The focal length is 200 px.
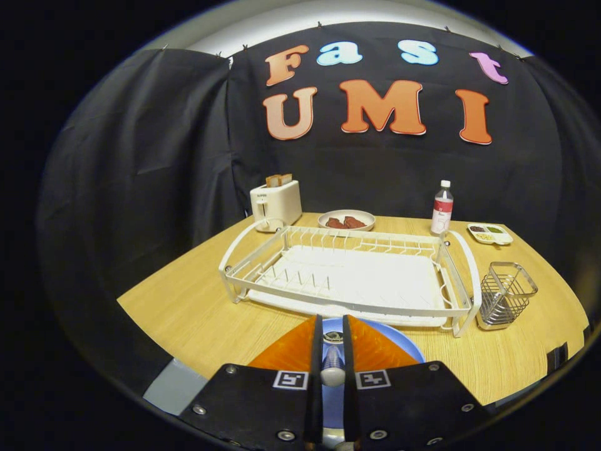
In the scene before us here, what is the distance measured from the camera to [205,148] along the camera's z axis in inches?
34.16

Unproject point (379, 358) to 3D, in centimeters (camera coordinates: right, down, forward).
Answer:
(3.6, 7.6, 7.5)

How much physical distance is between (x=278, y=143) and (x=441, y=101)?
29.82 inches

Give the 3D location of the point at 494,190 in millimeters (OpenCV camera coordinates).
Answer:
(770, -179, 534)

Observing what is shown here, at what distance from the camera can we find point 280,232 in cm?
49.2

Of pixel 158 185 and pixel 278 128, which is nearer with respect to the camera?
pixel 158 185

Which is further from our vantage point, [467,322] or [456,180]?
[456,180]

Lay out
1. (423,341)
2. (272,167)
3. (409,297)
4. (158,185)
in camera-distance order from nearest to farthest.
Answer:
(423,341)
(409,297)
(158,185)
(272,167)

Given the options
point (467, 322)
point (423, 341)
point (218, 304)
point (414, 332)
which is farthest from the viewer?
point (218, 304)

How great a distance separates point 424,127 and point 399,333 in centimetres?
79.4

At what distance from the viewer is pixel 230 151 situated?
97.7 centimetres

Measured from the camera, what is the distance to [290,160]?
0.907m

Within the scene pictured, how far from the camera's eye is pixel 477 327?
176 millimetres

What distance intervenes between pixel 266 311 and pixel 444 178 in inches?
31.07

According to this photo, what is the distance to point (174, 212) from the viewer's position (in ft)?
2.669

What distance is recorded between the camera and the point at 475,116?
1.520 ft

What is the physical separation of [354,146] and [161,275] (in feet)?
2.775

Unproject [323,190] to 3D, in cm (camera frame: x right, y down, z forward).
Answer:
(10.0, -17.9, 88.5)

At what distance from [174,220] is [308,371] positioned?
0.955m

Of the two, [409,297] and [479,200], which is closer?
[409,297]

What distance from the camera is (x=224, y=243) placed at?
2.110ft

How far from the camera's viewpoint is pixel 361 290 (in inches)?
12.94

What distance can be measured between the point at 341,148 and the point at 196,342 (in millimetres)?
856
